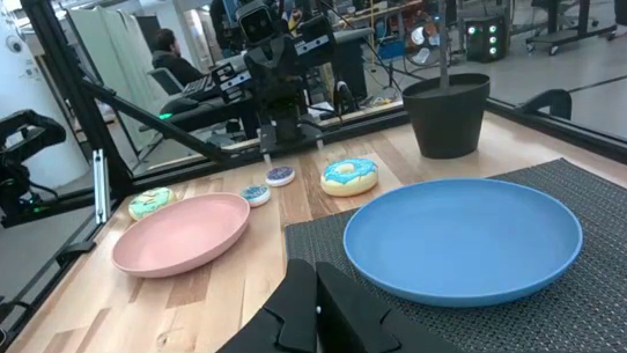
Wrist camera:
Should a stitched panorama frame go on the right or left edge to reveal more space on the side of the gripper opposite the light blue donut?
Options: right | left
left
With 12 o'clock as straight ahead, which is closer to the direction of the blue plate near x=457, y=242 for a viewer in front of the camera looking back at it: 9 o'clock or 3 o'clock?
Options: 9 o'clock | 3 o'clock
9 o'clock
